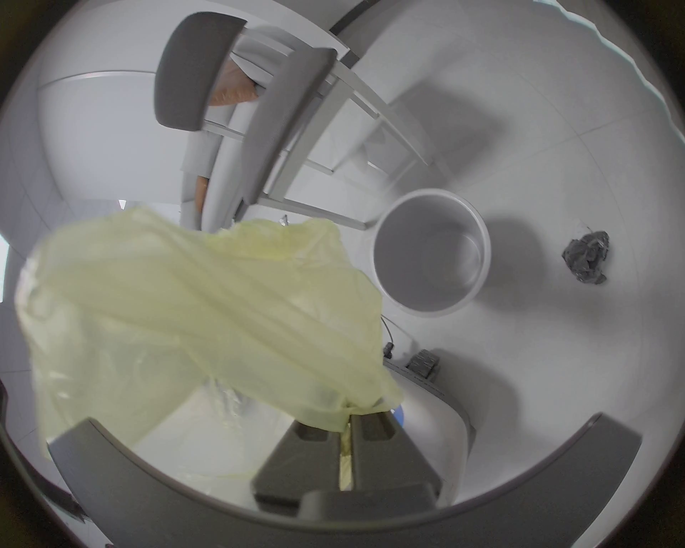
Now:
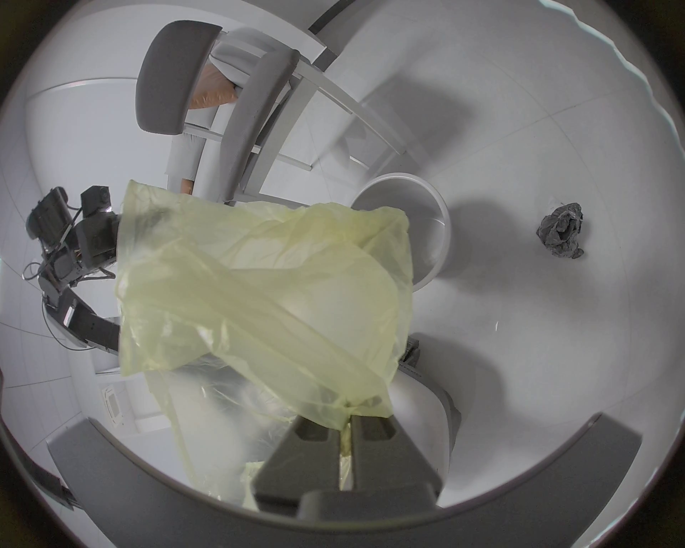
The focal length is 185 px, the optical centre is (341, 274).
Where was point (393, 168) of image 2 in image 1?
[422, 180]
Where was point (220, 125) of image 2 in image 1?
[240, 123]
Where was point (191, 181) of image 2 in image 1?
[206, 178]
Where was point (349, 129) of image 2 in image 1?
[373, 134]
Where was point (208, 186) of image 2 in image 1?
[224, 184]
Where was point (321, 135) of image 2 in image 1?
[343, 139]
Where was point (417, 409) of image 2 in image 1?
[439, 428]
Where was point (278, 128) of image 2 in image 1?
[309, 131]
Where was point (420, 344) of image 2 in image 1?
[440, 360]
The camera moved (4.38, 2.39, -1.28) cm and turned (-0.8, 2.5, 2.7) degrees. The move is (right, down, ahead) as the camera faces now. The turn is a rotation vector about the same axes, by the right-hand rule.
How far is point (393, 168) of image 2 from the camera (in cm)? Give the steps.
Same point in image 1: (422, 180)
Lens distortion: too large to triangulate
Depth ≈ 55.4 cm
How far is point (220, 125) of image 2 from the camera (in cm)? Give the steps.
Same point in image 1: (240, 123)
Lens distortion: too large to triangulate
Depth ≈ 85.5 cm
